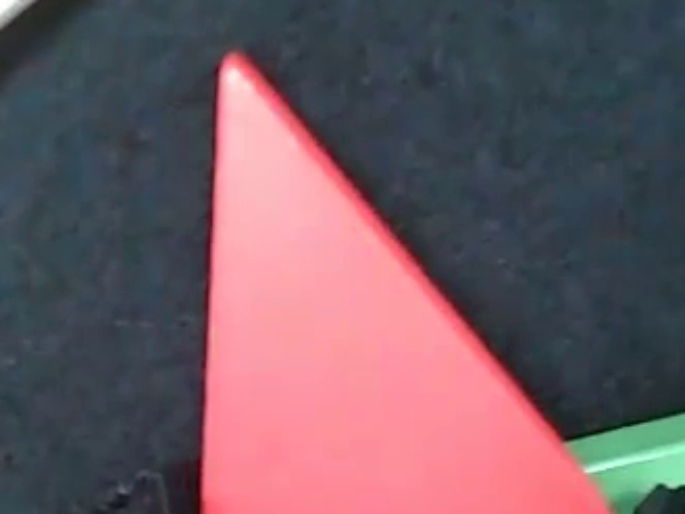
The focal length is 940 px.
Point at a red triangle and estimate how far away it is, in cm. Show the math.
Position in the image: (340, 458)
Edges: (204, 409), (551, 424)
Span in pixels = sqrt((551 - 204)^2 + (424 - 409)^2) = 347 px
Physical span: about 4.2 cm
Distance = focal length * physical span / span in pixels = 940 * 4.2 / 347 = 11.4 cm
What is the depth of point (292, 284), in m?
0.11
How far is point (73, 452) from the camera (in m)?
0.12
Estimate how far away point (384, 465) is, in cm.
11.6
